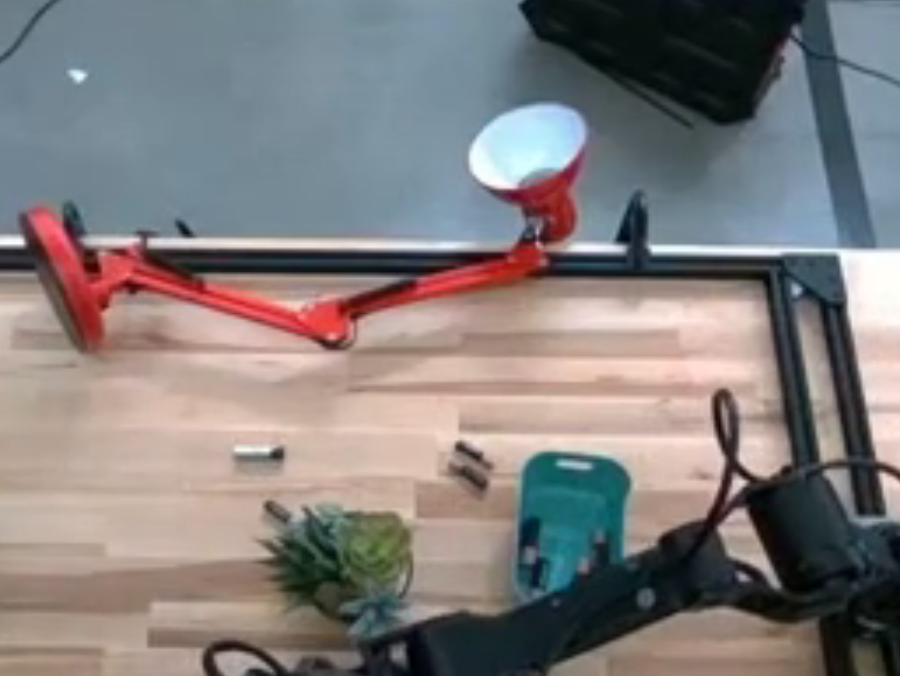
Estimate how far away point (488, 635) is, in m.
0.74
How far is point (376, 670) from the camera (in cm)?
76.8
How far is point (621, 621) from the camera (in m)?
0.70
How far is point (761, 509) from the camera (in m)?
0.72
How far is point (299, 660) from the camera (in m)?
0.92
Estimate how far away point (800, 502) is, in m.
0.71
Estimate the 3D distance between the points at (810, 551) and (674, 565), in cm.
8.8
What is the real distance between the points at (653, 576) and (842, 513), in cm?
12.9
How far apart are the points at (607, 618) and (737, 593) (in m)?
0.08
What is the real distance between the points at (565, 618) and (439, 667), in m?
0.09
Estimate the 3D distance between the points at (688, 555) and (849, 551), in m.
0.10
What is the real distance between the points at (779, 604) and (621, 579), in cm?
9.6
